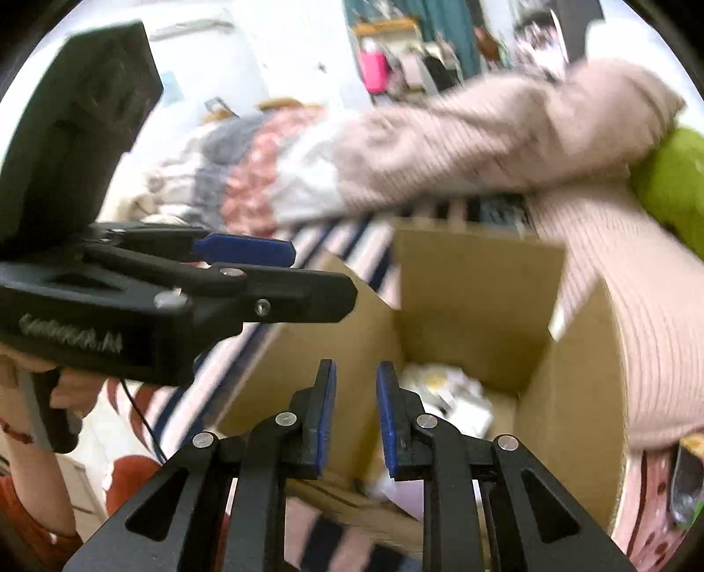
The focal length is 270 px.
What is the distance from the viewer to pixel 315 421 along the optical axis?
76mm

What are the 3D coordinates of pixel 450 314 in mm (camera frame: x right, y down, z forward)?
(80, 12, 206)

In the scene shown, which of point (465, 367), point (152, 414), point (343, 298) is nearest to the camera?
point (343, 298)

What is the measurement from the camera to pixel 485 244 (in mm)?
165

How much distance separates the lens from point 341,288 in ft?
0.334

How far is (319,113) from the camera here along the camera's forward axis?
0.659m

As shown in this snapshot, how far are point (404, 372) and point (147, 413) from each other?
395 millimetres

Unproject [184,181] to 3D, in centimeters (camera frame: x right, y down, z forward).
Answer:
(-50.0, -35.9, 64.7)

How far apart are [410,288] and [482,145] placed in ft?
0.986

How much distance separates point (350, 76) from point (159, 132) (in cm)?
202.5

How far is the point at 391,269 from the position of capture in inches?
16.20

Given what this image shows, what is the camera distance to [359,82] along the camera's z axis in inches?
86.95

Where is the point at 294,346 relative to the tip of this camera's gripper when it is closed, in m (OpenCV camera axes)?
(-0.035, -0.009, 0.029)

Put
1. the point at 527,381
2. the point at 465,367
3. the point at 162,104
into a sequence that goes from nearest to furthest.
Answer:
1. the point at 527,381
2. the point at 465,367
3. the point at 162,104

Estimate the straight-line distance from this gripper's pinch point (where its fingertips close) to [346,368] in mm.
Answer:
66

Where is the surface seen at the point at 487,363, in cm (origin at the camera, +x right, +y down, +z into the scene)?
(12.6, 5.8, 22.1)

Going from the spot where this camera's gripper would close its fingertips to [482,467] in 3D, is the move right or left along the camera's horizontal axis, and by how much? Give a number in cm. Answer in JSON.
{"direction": "right", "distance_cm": 3.7}

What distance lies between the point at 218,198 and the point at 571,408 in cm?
75.7

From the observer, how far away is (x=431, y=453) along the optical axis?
67mm

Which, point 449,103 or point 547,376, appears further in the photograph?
point 449,103

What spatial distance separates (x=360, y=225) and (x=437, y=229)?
0.350 m

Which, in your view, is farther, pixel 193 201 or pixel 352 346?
pixel 193 201

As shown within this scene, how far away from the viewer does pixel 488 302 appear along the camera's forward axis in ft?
0.597

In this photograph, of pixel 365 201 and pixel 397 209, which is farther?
pixel 397 209

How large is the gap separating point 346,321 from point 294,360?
0.053 metres

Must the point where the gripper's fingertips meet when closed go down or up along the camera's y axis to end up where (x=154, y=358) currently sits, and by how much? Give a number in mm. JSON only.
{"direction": "up", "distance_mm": 21}

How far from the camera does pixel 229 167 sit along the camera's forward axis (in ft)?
2.038
